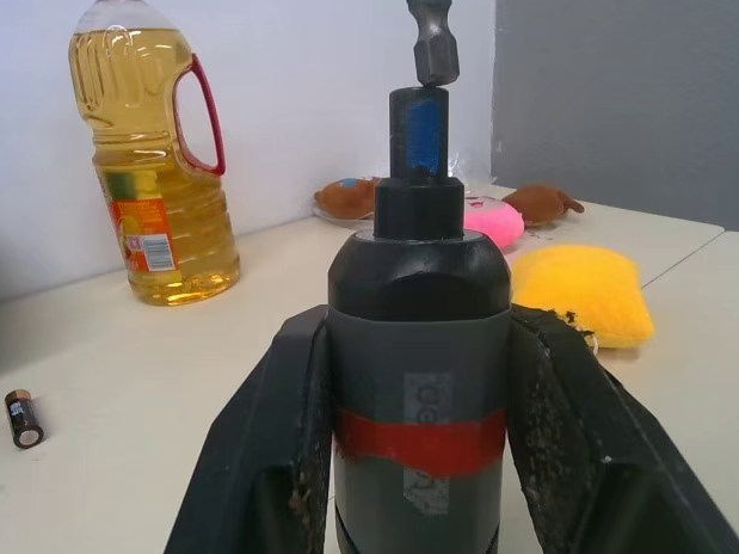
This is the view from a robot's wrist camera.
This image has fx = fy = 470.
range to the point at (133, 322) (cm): 37.7
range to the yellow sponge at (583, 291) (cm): 28.7
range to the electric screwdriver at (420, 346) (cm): 7.7
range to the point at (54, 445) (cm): 25.1
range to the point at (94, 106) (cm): 33.9
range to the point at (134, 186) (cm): 35.6
